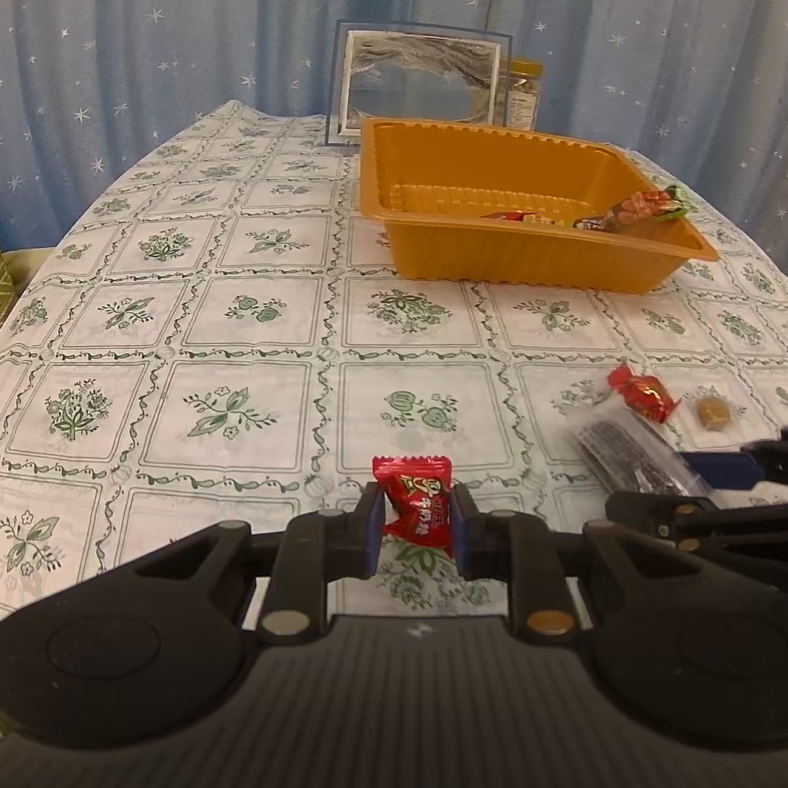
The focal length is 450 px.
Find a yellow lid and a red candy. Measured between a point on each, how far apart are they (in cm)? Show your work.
Yellow lid: at (520, 66), depth ≈ 48.6 cm
Red candy: at (416, 482), depth ≈ 15.6 cm
Gap in the image plane ≈ 47.7 cm
Depth gap = 48.6 − 15.6 = 33.0 cm
Total distance = √(gap in the image plane² + depth gap²) = √(47.7² + 33.0²) = 58.0 cm
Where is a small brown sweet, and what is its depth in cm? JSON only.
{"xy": [711, 408], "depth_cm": 24.2}
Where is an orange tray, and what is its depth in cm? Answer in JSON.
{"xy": [429, 179], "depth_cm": 41.6}
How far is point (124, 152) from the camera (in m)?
0.65
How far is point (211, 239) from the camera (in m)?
0.33
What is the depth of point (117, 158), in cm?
64.9
